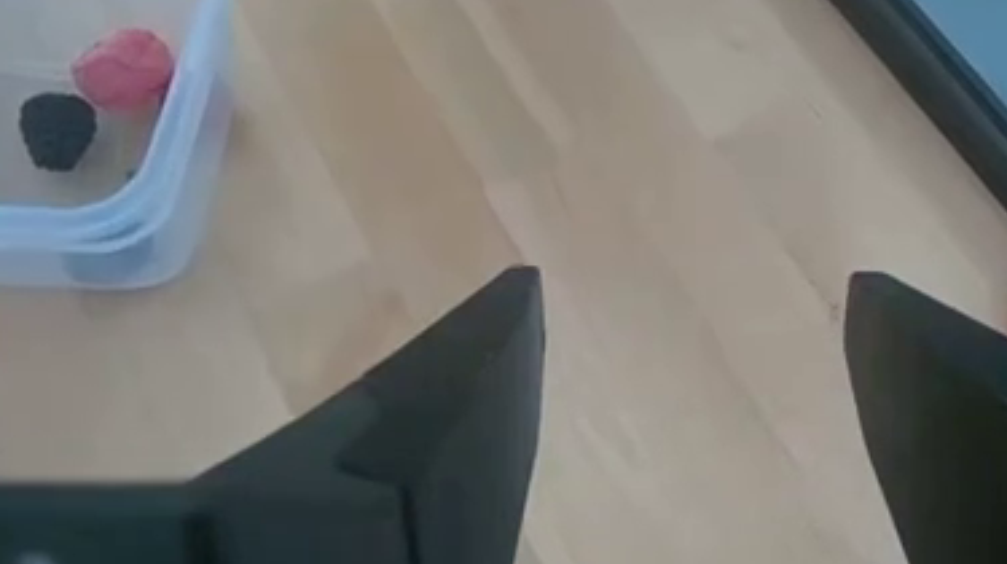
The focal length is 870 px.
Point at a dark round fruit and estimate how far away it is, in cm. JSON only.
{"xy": [57, 114], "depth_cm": 30.3}
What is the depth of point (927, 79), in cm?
38.0
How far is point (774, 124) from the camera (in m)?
0.371
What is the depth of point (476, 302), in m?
0.095
